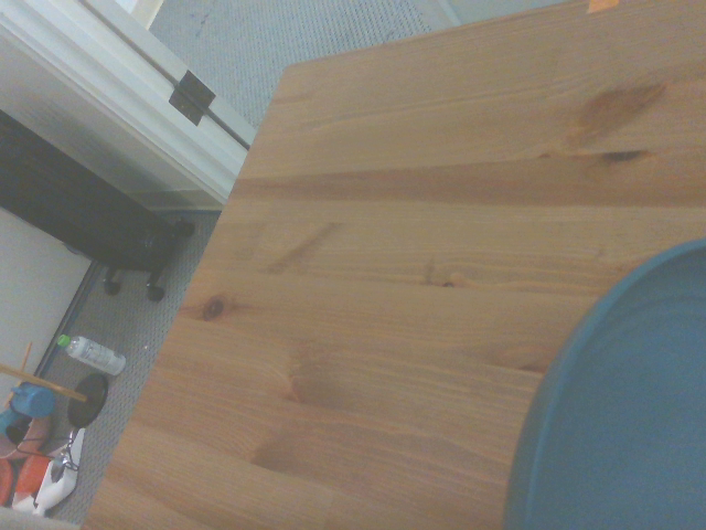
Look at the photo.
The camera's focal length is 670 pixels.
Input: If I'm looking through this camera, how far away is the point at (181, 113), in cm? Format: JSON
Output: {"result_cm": 186.1}
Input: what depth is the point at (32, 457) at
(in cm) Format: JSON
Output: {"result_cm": 205.9}
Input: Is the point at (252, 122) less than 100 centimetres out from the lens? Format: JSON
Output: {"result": false}
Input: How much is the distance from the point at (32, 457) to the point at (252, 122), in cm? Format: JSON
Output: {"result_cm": 129.7}
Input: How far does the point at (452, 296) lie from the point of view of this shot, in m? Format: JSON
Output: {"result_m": 0.426}
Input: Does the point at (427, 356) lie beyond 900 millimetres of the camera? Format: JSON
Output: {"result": false}
